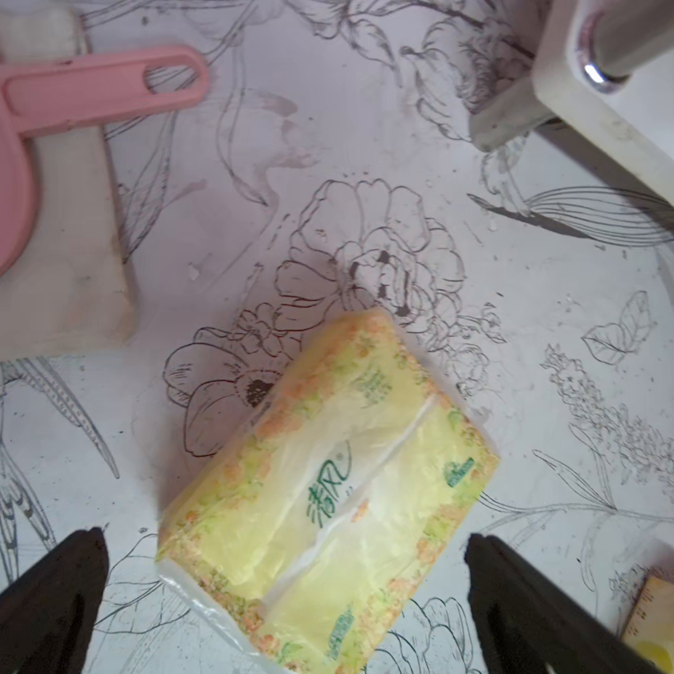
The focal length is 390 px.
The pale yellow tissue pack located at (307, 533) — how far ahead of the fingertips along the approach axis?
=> 1.5 in.
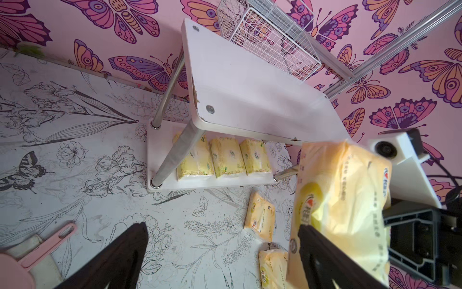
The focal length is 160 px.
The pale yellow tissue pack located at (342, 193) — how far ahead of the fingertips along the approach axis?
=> 1.5 in.
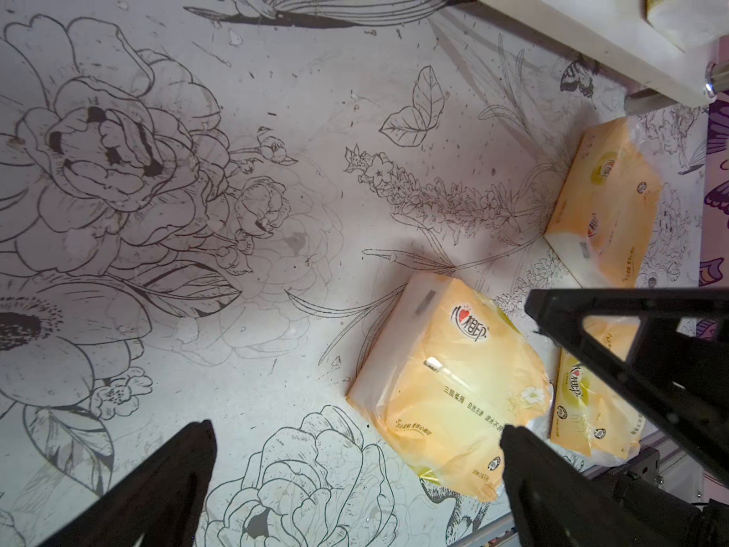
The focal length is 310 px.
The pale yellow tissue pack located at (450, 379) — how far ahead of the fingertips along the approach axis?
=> 2.6 in.
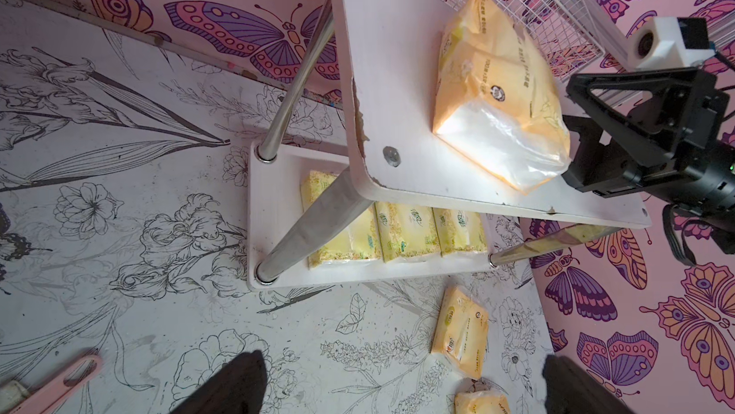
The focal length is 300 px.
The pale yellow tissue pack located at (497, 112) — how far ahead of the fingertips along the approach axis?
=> 4.8 in.
